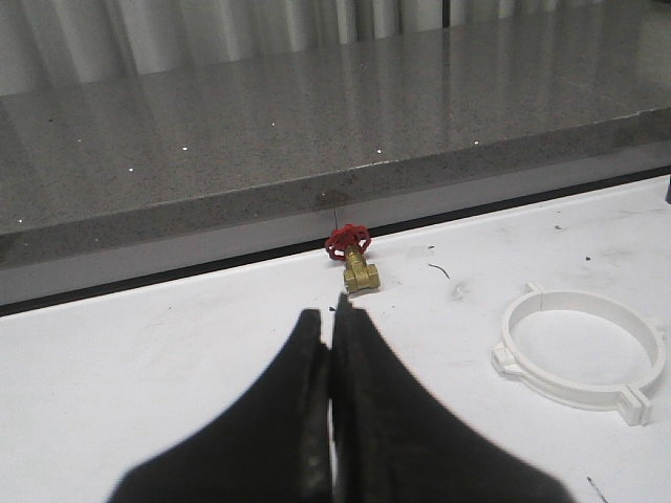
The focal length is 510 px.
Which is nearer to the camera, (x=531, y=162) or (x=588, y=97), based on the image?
(x=531, y=162)

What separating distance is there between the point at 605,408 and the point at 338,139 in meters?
0.409

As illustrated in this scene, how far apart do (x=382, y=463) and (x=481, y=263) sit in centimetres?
50.8

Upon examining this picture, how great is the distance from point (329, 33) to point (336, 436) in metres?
1.129

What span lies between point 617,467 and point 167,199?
0.463m

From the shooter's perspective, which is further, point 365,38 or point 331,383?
point 365,38

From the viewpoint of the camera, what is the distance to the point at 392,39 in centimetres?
110.7

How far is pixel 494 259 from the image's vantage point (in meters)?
0.554

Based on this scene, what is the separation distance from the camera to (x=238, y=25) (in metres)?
1.072

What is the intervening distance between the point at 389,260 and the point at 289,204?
0.128m

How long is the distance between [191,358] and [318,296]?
0.138 metres

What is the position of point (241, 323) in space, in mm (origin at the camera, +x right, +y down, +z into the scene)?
(-94, 95, 513)

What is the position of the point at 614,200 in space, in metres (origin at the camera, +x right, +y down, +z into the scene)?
(0.336, -0.033, 0.626)

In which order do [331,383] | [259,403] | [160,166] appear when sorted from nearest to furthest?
1. [259,403]
2. [331,383]
3. [160,166]

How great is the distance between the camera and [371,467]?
0.067 m

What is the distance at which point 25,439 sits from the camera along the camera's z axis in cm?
41.9

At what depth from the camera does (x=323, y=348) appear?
115 mm

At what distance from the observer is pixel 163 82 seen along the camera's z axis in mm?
1005

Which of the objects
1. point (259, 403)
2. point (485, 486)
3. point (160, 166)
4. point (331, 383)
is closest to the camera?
point (485, 486)

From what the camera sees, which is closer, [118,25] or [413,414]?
[413,414]

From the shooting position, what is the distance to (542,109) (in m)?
0.652

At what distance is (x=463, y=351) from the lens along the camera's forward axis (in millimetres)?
447

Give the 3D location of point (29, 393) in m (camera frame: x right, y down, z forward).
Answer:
(-0.274, 0.148, 0.463)
